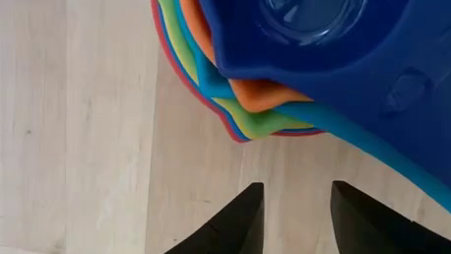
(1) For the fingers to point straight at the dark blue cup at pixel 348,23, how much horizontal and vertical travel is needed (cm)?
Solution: right by 0.8, then up by 5.6
